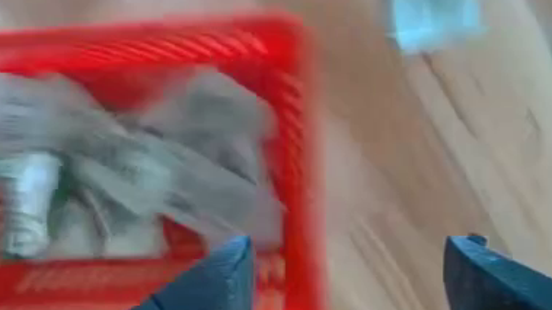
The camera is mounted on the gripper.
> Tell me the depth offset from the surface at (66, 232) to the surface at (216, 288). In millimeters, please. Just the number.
-125
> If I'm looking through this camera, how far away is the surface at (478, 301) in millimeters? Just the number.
84
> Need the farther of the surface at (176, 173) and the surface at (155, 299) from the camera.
surface at (176, 173)
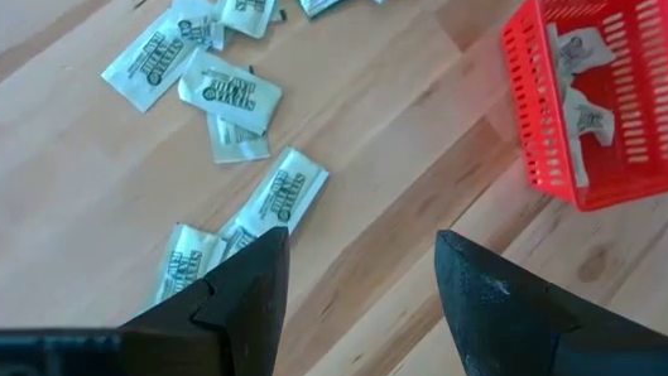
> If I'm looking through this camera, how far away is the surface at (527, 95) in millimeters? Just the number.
292
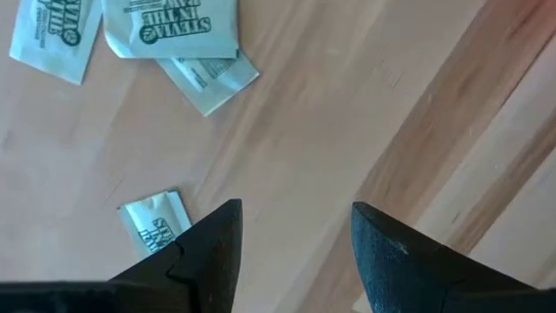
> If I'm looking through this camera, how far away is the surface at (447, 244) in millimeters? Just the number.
208
